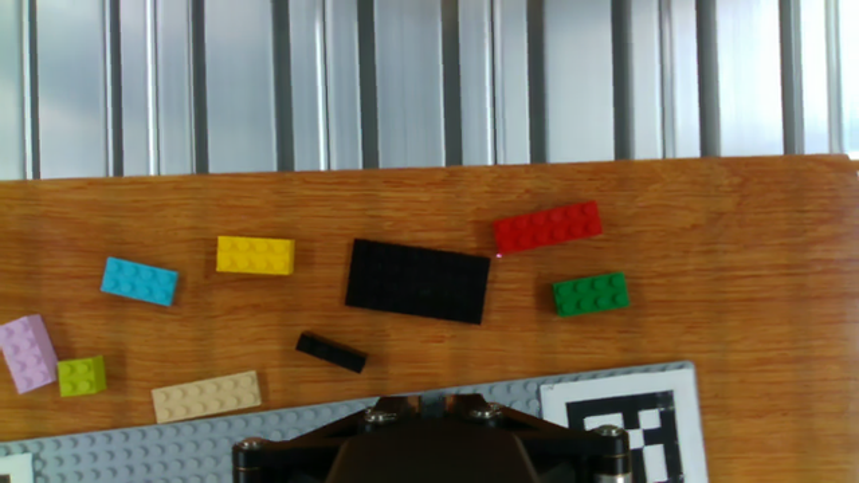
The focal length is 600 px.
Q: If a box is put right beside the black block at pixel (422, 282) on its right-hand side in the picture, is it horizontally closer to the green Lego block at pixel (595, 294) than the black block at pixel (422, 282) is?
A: yes
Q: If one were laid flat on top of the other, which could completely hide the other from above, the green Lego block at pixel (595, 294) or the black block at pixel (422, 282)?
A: the black block
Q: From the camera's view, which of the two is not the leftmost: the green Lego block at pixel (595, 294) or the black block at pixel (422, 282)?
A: the green Lego block
